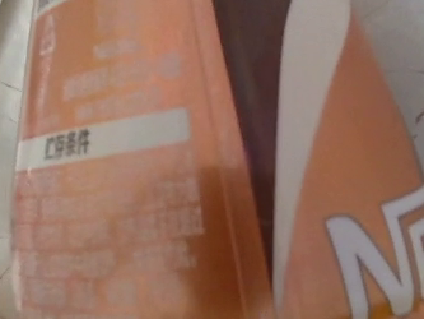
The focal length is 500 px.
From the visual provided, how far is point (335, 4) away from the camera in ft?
0.209

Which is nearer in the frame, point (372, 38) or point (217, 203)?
point (217, 203)

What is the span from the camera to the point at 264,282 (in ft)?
0.171

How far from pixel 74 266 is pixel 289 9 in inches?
1.53

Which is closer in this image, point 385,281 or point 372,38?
point 385,281

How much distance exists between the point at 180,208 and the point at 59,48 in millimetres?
26

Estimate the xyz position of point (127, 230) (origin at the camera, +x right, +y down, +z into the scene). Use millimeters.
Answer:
(-9, 8, 55)

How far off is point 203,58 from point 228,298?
0.026 meters

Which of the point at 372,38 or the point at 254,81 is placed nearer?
the point at 254,81

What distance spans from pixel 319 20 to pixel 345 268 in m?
0.030

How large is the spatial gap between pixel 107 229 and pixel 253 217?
1.6 centimetres

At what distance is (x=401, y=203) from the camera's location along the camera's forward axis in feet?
0.195

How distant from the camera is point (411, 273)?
0.057m

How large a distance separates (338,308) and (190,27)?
3.5cm

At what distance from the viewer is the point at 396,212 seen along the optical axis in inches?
2.31

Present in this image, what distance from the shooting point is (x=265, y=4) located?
0.059m

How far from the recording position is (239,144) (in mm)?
54

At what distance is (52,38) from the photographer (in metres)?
0.064

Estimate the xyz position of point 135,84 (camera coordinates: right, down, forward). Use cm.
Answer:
(-0.8, -0.8, 5.7)

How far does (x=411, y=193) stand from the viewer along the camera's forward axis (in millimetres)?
61

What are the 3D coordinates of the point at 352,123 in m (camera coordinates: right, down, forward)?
(0.017, -0.004, 0.059)
